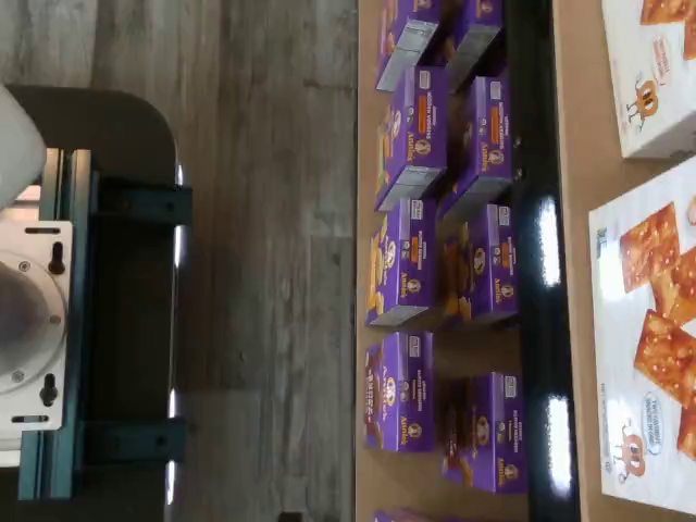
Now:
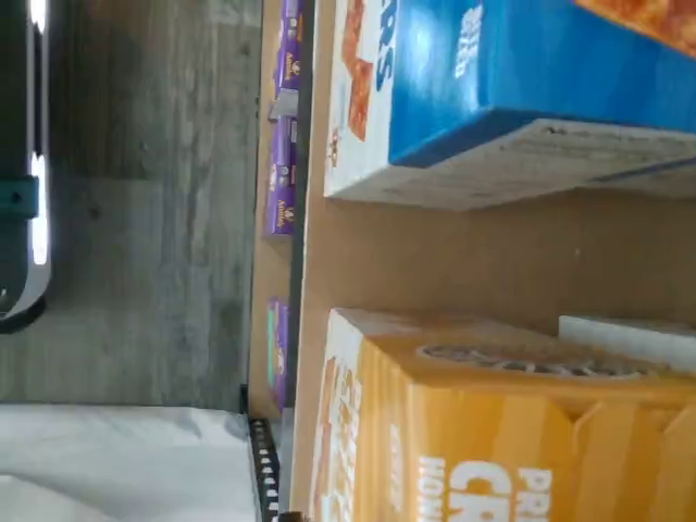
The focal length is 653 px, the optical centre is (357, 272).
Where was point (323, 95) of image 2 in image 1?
[588, 389]
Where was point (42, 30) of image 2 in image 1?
[178, 269]
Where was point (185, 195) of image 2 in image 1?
[281, 402]
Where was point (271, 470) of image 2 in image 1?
out of view
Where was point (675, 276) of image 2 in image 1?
out of view
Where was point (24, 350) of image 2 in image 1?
out of view
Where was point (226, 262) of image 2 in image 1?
[323, 471]
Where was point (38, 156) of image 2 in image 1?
[173, 390]
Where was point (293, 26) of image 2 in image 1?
[405, 249]
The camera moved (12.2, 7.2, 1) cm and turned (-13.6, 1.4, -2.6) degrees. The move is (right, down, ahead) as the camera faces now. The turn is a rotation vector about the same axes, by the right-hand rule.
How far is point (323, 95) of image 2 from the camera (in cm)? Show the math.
In image 1: (588, 389)
Lens distortion: small
With the camera's turn undone = (588, 389) rotated by (13.6, -1.4, 2.6) degrees = (565, 242)
Parallax in x = 565 − 323 = 242 px
Pixels from centre = 565 − 357 = 208 px
Depth = (focal length × move right − pixels from centre × move ahead) ÷ parallax = (653 × 12.2 − 208 × 1) ÷ 242 = (7966.6 − 208) ÷ 242 = 7758.6 ÷ 242 = 32.1 cm
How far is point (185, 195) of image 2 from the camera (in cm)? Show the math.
In image 1: (281, 402)
Lens distortion: small
With the camera's turn undone = (281, 402) rotated by (13.6, -1.4, 2.6) degrees = (264, 242)
Parallax in x = 264 − 185 = 79 px
Pixels from centre = 264 − 357 = -93 px
Depth = (focal length × move right − pixels from centre × move ahead) ÷ parallax = (653 × 12.2 − (-93) × 1) ÷ 79 = (7966.6 − (-93)) ÷ 79 = 8059.6 ÷ 79 = 102.0 cm
